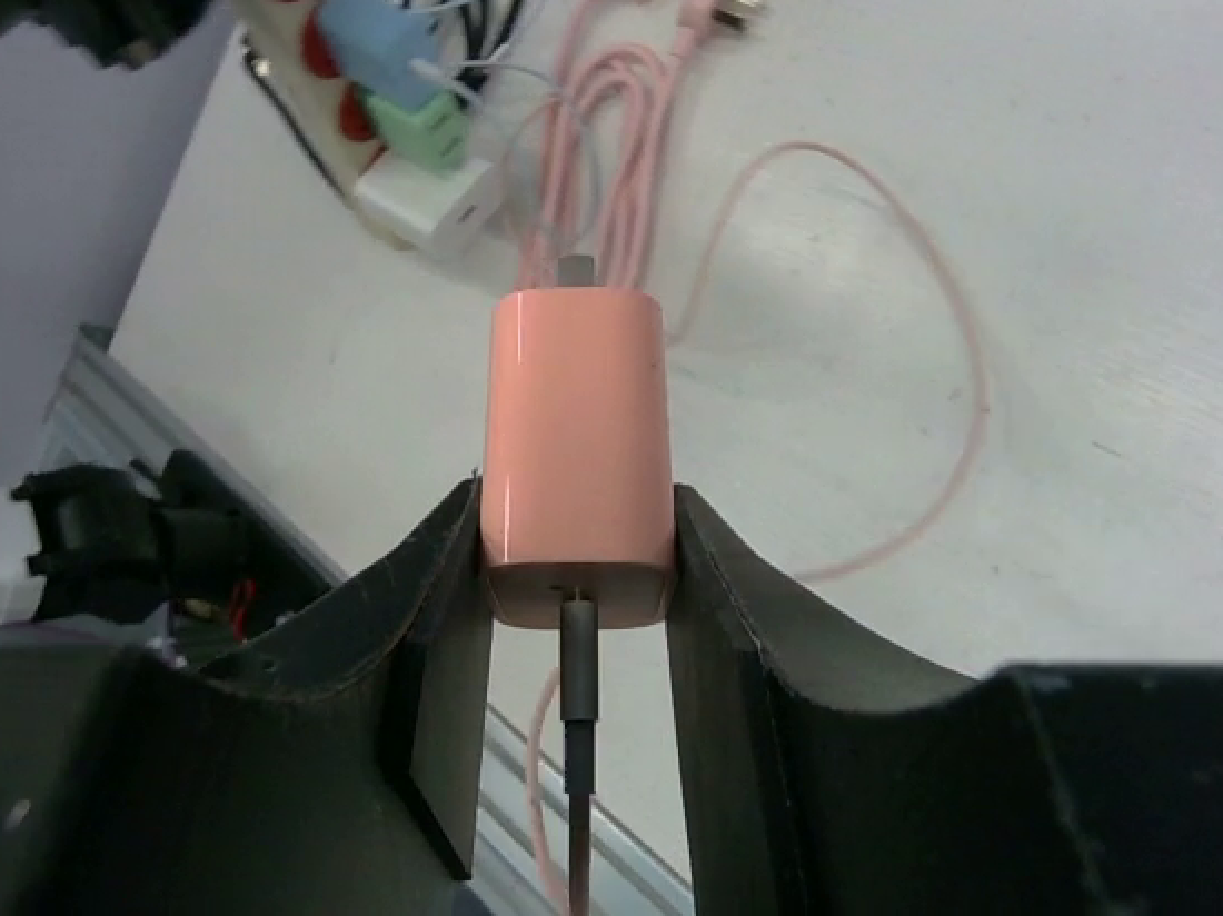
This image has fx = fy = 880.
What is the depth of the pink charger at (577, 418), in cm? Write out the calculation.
Physical size: about 4.3 cm
Opposite edges: (577, 287), (577, 594)
Apparent size = 594 - 287 = 307 px
Distance from the camera = focal length * physical size / apparent size = 880 * 4.3 / 307 = 12.3 cm
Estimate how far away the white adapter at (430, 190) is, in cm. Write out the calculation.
Physical size: about 6.7 cm
Opposite edges: (379, 159), (483, 223)
Apparent size = sqrt((483 - 379)^2 + (223 - 159)^2) = 122 px
Distance from the camera = focal length * physical size / apparent size = 880 * 6.7 / 122 = 48.3 cm
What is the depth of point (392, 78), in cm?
38.6
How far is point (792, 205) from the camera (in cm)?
43.9
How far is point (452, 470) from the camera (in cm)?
53.4
